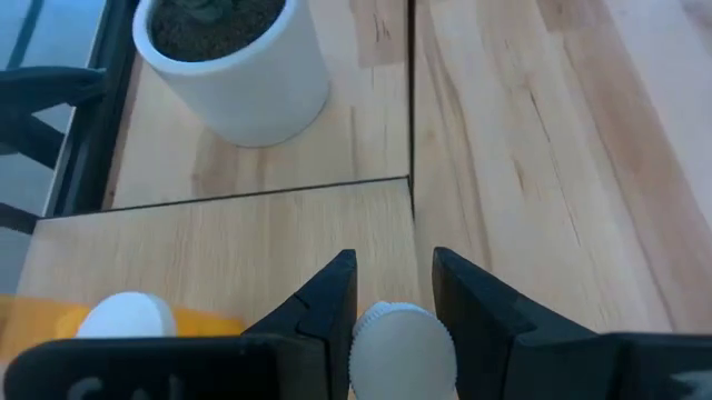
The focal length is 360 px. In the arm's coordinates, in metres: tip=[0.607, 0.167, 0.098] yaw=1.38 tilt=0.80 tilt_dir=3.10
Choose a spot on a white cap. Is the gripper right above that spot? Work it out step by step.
White cap: pixel (402, 362)
Going straight down, the gripper lands at: (401, 295)
Error right in the image ≈ 0.003 m
Error up in the image ≈ -0.027 m
Image right, in the arm's axes = (cos(yaw), sin(yaw)) = (cos(1.38), sin(1.38)) = (0.190, 0.982)
Image up, in the arm's axes = (-sin(yaw), cos(yaw)) = (-0.982, 0.190)
Move = error right × image right + error up × image up = 0.003 × (0.190, 0.982) + (-0.027) × (-0.982, 0.190) = (0.027, -0.002) m
Target = tip + move = (0.607, 0.167) + (0.027, -0.002) = (0.634, 0.165) m
Distance to move = √(0.027² + (-0.002)²) = 0.027 m
Lined up (within 0.02 m)? 0.027 ≥ 0.02, so no
